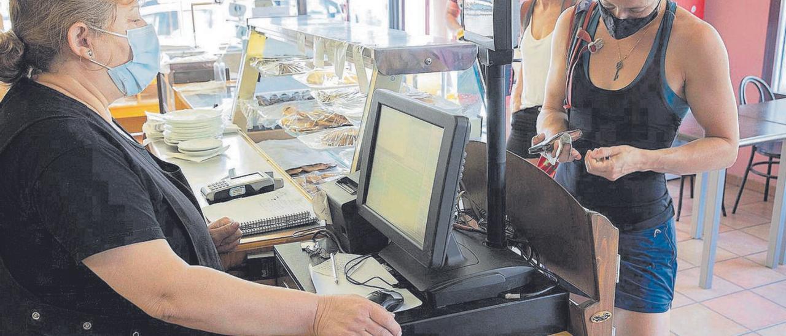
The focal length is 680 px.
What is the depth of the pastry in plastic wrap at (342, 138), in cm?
255.7
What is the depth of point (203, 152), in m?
2.789
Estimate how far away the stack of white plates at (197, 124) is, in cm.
294.3
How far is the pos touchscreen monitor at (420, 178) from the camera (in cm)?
135.0
